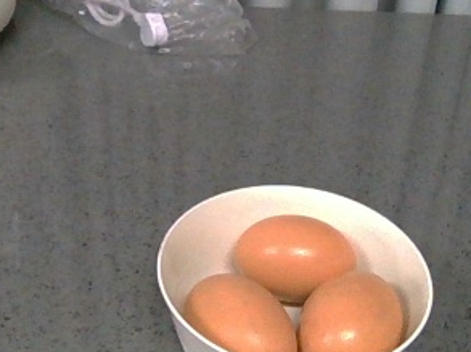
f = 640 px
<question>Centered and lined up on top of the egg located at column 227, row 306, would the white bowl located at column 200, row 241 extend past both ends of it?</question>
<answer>yes</answer>
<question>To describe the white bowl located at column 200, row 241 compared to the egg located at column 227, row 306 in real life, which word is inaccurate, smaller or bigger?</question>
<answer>smaller</answer>
